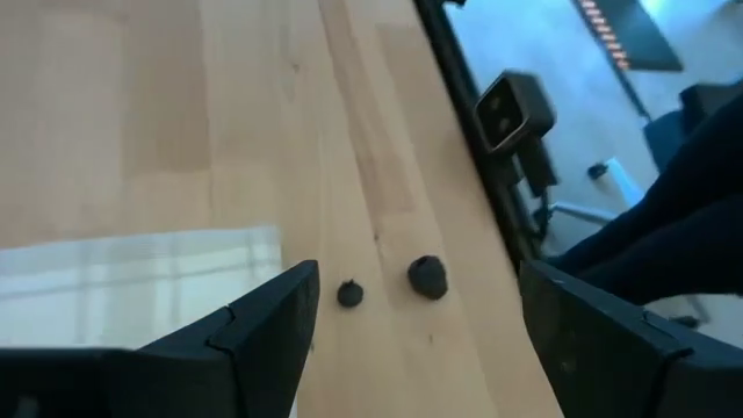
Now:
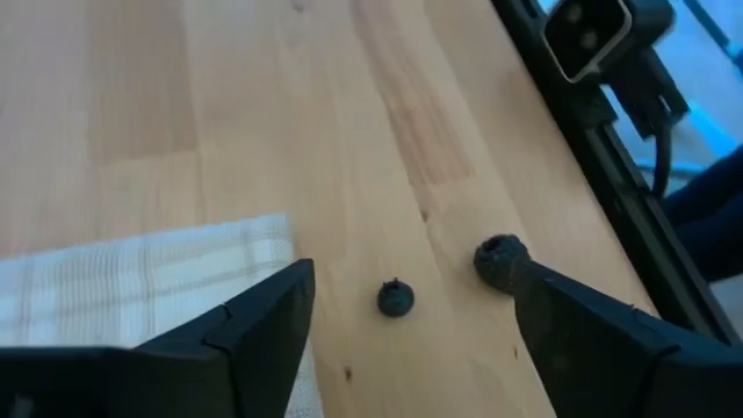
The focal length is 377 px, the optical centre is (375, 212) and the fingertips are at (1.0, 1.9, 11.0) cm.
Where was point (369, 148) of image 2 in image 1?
[340, 182]
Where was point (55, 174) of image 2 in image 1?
[95, 179]
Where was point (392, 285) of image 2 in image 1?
[349, 284]
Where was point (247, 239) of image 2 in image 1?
[249, 242]
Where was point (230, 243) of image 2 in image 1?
[236, 244]
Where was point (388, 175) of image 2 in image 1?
[352, 204]
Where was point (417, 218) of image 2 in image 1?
[370, 237]
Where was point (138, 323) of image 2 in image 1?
[169, 296]
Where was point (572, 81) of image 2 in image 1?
[491, 152]
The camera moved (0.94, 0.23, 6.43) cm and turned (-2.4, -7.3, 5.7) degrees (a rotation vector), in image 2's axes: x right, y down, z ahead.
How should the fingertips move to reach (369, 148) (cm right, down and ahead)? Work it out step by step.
In image 1: (340, 182)
Lens distortion: small
Without the rotation = (340, 182) rotated by (2.4, 7.3, -5.7) degrees = (384, 167)
Disparity in y = 167 - 148 = 19 px
Pixels from centre = 167 - 212 = -45 px
Depth = (focal length * move down - pixels from centre * move ahead) / disparity = (377 * 0.23 - (-45) * 6.43) / 19 = (86.71 - (-289.35)) / 19 = 376.06 / 19 = 19.8 cm
Right of the camera = (x - centre x) * depth / focal length = (369 - 375) * 19.8 / 377 = -0.3 cm
Down from the camera = (y - centre y) * depth / focal length = (148 - 212) * 19.8 / 377 = -3.4 cm
Offset = (right, down, depth) - fingertips = (-0.3, -3.4, 19.8) - (1.0, 1.9, 11.0) = (-1.3, -5.3, 8.8) cm
Is that point where the fingertips would close? no
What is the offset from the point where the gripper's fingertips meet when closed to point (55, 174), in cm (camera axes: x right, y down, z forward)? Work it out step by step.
In image 1: (95, 179)
Lens distortion: small
Without the rotation = (95, 179) rotated by (2.4, 7.3, -5.7) degrees = (160, 190)
Disparity in x = 160 - 55 = 105 px
Pixels from centre = 160 - 375 = -215 px
Depth = (focal length * move right - pixels from centre * move ahead) / disparity = (377 * 0.94 - (-215) * 6.43) / 105 = (354.38 - (-1382.45)) / 105 = 1736.83 / 105 = 16.5 cm
Right of the camera: about -14.2 cm
Down from the camera: about -1.7 cm
Offset = (right, down, depth) - fingertips = (-14.2, -1.7, 16.5) - (1.0, 1.9, 11.0) = (-15.2, -3.6, 5.5) cm
Is that point where the fingertips would close? no
